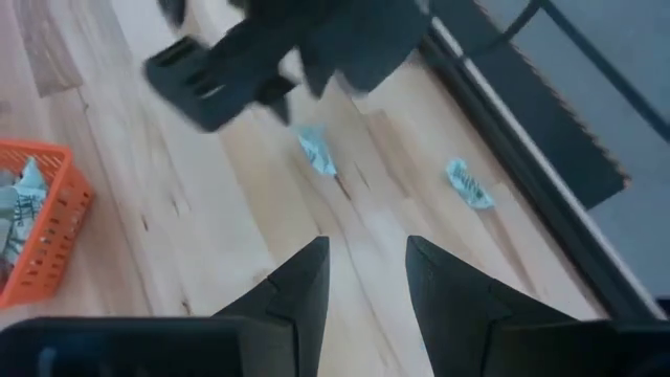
how far from the bright orange plastic bin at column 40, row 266 are the gripper tips right now
(A) 9.5 inches (B) 6.1 inches (C) 14.8 inches (D) 3.9 inches
A
